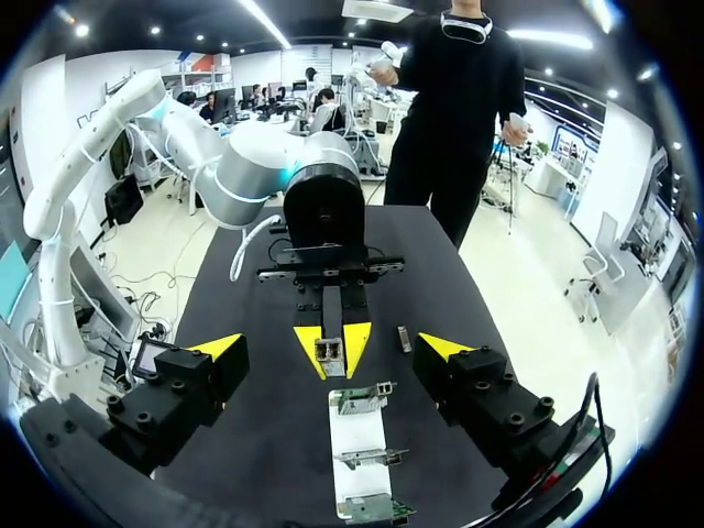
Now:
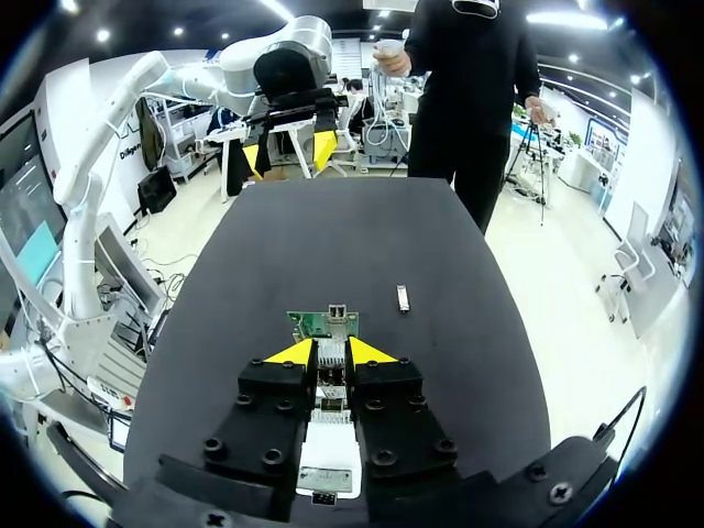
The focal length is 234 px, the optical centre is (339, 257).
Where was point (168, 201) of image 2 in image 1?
[136, 211]
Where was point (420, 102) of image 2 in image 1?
[403, 124]
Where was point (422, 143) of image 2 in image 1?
[403, 165]
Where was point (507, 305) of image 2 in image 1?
[492, 336]
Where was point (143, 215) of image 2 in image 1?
[110, 225]
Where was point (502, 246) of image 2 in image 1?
[472, 258]
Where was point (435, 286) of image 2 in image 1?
[429, 325]
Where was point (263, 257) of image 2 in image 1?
[259, 301]
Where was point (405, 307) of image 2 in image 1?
[407, 348]
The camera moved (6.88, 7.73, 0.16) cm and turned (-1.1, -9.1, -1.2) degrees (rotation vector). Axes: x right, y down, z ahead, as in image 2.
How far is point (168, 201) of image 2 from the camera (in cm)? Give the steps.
Match in image 1: (136, 211)
Lens distortion: too large to triangulate
Depth by eye ≈ 253.6 cm
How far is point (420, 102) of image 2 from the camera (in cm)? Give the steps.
Match in image 1: (403, 124)
Lens distortion: too large to triangulate
Depth by eye ≈ 73.4 cm
